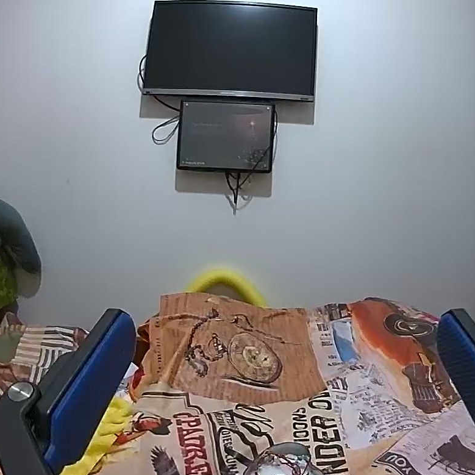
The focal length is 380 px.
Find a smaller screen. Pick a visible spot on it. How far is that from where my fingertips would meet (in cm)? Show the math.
Where the fingertips would meet: at (286, 305), depth: about 13.1 cm
Smaller screen: at (225, 136), depth: about 151.7 cm
Ahead = object depth - fingertip depth = 151.7 - 13.1 = 138.6 cm
Right of the fingertips: about -25.3 cm
Down from the fingertips: about -32.8 cm
Distance = sqrt(ahead^2 + right^2 + down^2) = sqrt(138.6^2 + (-25.3)^2 + (-32.8)^2) = 144.7 cm
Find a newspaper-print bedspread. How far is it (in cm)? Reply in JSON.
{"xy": [347, 425], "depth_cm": 51.2}
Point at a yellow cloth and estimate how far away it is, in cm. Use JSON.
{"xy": [103, 443], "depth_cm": 43.9}
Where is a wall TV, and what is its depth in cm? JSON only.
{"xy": [232, 51], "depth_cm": 149.0}
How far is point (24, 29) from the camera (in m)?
1.395
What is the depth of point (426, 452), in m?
0.408
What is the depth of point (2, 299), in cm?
132.1
